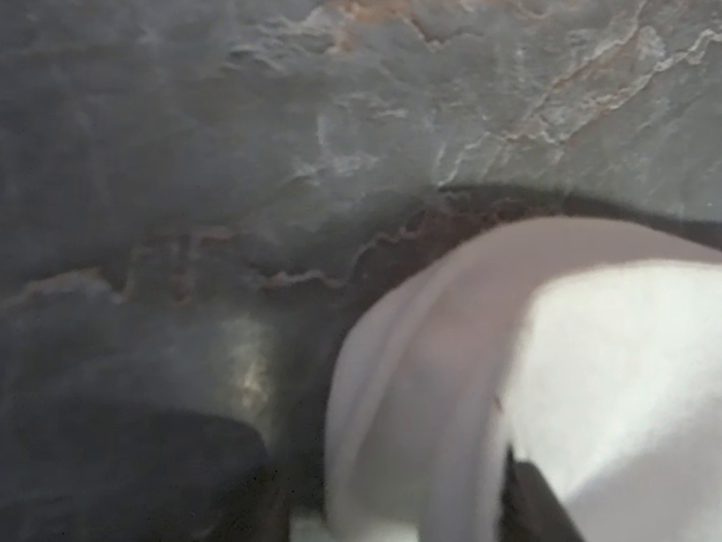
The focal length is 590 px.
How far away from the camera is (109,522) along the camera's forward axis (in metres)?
0.094

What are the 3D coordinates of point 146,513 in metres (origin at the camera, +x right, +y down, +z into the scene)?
(-0.031, 0.032, 0.096)

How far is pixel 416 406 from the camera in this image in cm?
10.1

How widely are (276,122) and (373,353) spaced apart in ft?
0.131

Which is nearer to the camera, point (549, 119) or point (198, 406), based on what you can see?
point (198, 406)

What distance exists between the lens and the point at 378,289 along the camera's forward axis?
0.107m

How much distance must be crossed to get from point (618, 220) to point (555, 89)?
32 mm

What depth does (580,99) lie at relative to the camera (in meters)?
0.121

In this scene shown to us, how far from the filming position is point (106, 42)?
76 millimetres

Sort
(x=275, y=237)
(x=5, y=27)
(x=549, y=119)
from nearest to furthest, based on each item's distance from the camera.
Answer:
1. (x=5, y=27)
2. (x=275, y=237)
3. (x=549, y=119)

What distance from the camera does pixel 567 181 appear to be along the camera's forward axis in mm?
124

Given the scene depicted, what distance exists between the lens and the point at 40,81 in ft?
0.241

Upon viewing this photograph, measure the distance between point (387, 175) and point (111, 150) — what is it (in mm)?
44

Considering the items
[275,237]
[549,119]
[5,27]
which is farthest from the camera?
[549,119]

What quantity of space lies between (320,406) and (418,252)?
1.18 inches

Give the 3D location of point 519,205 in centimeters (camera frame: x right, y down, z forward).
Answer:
(3.2, -1.3, 11.9)

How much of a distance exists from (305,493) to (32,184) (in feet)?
0.213

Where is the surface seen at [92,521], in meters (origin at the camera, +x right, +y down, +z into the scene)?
(-0.038, 0.032, 0.093)

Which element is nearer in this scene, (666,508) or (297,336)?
(297,336)

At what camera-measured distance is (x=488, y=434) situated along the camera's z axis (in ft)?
0.295

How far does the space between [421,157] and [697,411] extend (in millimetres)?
83

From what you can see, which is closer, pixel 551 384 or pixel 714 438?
pixel 551 384

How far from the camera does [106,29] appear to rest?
75mm
